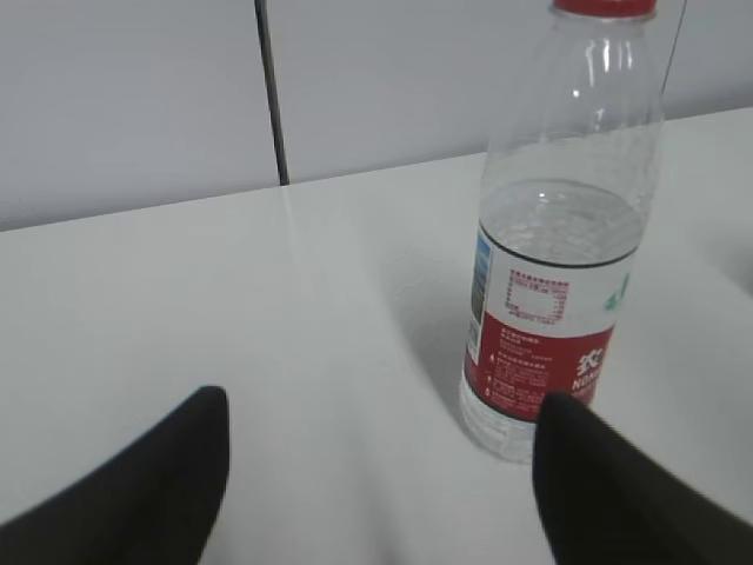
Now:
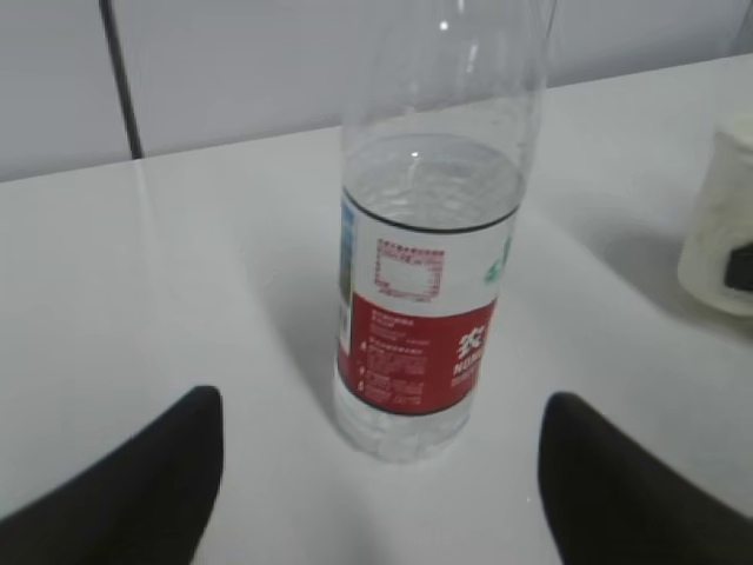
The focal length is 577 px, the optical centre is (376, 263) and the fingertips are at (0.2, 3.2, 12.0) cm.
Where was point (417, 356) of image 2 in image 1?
[540, 370]
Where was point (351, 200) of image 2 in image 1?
[487, 236]
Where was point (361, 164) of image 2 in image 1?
[495, 203]
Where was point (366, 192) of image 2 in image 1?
[498, 227]
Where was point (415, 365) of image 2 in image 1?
[538, 378]
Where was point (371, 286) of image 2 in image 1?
[502, 308]
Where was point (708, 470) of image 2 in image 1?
out of view
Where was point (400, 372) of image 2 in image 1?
[524, 383]
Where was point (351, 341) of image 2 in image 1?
[480, 353]
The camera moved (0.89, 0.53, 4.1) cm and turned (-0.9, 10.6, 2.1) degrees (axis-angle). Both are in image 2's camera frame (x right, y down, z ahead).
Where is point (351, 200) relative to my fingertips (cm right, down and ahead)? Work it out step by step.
In image 1: (487, 236)
Lens distortion: small
Without the rotation = (487, 236) rotated by (0.9, -10.6, -2.1) degrees = (378, 225)
Parallax in x = 378 - 351 = 27 px
Pixels from centre = 378 - 376 = 2 px
Depth = (focal length * move right - pixels from centre * move ahead) / parallax = (577 * 0.89 - 2 * 4.1) / 27 = (513.53 - 8.2) / 27 = 505.33 / 27 = 18.7 cm
Right of the camera = (x - centre x) * depth / focal length = (351 - 376) * 18.7 / 577 = -0.8 cm
Down from the camera = (y - centre y) * depth / focal length = (200 - 263) * 18.7 / 577 = -2.0 cm
Offset = (right, down, depth) - fingertips = (-0.8, -2.0, 18.7) - (0.2, 3.2, 12.0) = (-1.0, -5.2, 6.7) cm
Between the fingers? no
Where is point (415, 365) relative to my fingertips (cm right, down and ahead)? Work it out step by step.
In image 1: (538, 378)
Lens distortion: small, but the point shifts too little to triangulate reliably
Estimated depth ≈ 20.4 cm
Right of the camera = (x - centre x) * depth / focal length = (415 - 376) * 20.4 / 577 = 1.4 cm
Down from the camera = (y - centre y) * depth / focal length = (365 - 263) * 20.4 / 577 = 3.6 cm
Offset = (right, down, depth) - fingertips = (1.4, 3.6, 20.4) - (0.2, 3.2, 12.0) = (1.2, 0.4, 8.4) cm
Between the fingers? no
